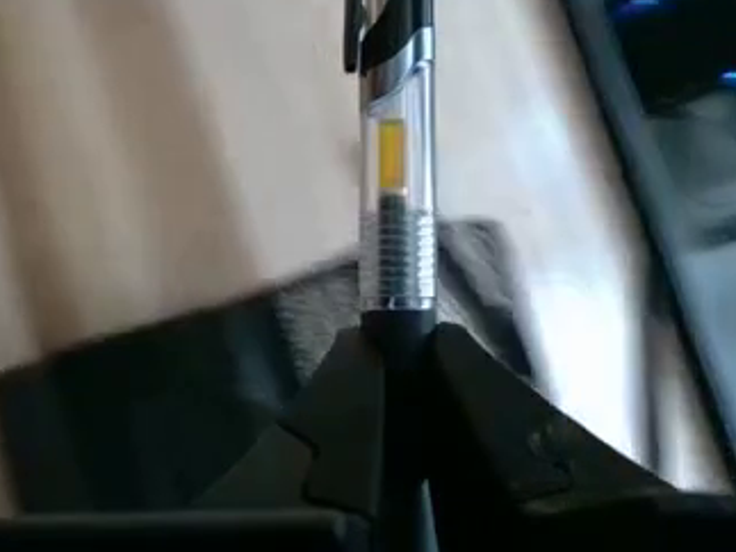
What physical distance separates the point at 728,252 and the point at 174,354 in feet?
11.024

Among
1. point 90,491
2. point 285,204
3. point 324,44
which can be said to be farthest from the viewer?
point 324,44

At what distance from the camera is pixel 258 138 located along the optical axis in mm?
288

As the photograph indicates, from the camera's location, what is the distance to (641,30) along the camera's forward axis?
9.700 feet

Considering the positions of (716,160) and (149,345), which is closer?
(149,345)

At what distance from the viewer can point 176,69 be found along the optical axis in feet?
0.874

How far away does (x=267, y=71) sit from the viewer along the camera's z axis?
0.986ft

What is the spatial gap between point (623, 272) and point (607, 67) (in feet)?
0.485

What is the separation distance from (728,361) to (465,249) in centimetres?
29.6

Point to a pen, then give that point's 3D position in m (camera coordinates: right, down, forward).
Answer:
(386, 94), at (0.002, -0.026, 0.103)

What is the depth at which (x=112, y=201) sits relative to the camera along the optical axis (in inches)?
9.24

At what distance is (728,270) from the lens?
3219mm

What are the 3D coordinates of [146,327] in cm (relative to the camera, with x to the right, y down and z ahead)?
(-7.0, 1.6, 23.1)

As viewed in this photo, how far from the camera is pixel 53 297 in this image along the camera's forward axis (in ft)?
0.700

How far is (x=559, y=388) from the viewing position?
0.398 metres

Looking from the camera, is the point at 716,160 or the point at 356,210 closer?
the point at 356,210

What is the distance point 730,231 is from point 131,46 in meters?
3.347

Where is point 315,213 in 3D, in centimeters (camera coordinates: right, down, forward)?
(-2.2, -2.6, 30.1)
